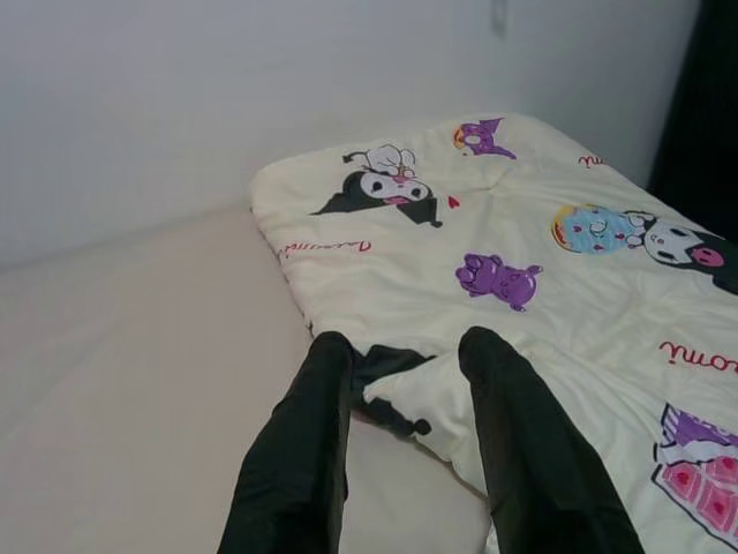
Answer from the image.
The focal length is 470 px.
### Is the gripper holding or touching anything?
The two dark fingers are open around a bunched-up part of the printed cover, but it's not clear whether they are touching it.

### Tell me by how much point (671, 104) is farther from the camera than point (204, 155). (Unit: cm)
31 cm

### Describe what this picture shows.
Two dark gripper fingers reach over a bed where a quilt with cartoon prints lies partly spread on a pale sheet, next to a plain wall.

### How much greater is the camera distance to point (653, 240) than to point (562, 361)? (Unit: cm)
22 cm

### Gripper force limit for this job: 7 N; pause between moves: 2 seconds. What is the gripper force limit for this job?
The gripper force limit is 7 N.

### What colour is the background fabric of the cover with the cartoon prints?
Cream or off-white

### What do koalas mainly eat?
Koalas mainly eat eucalyptus leaves.

